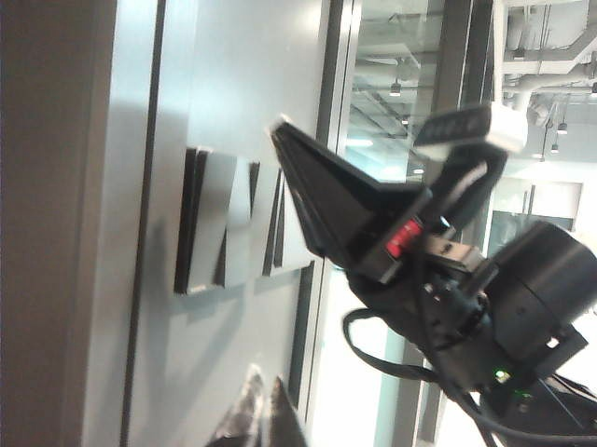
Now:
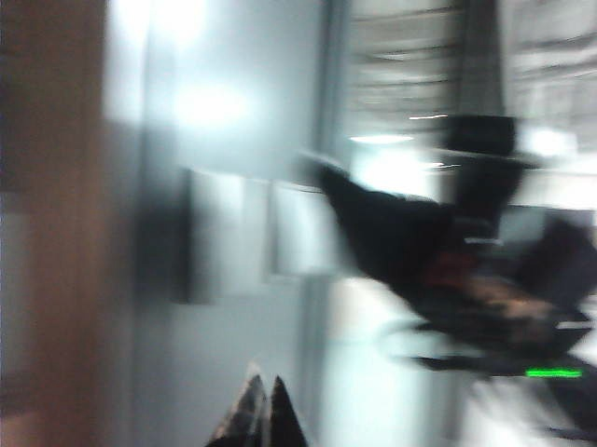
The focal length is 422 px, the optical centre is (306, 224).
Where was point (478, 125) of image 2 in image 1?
moved
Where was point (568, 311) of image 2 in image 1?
moved
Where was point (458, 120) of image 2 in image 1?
moved
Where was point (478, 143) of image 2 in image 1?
moved
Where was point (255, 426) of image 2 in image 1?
on the gripper
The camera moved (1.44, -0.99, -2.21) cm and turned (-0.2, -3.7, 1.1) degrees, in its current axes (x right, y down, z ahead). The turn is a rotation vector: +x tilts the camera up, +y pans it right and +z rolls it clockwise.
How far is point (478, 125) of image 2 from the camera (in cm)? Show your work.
In image 1: it moved, so can't triangulate
Depth by eye ≈ 25.5 cm
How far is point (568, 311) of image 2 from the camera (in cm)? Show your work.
In image 1: it moved, so can't triangulate
Depth by eye ≈ 26.0 cm
